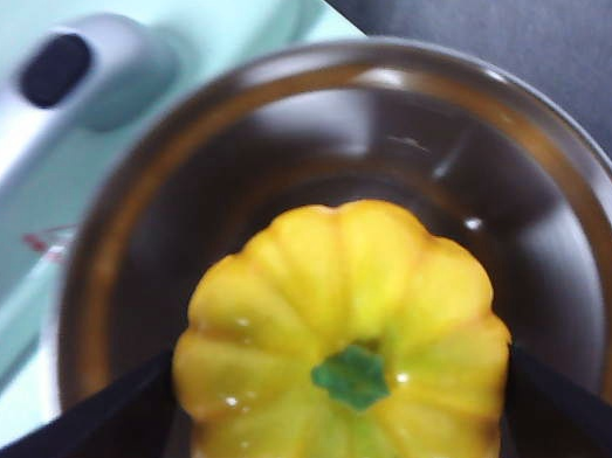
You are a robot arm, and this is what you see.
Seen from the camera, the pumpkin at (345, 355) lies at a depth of 97 millimetres.
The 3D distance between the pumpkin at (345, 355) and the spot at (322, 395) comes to 9 millimetres.
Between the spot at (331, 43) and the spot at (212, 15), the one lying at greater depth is the spot at (212, 15).
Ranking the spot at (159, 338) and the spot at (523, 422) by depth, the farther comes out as the spot at (159, 338).
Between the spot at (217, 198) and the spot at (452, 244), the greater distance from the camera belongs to the spot at (217, 198).
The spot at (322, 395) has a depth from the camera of 97 millimetres.
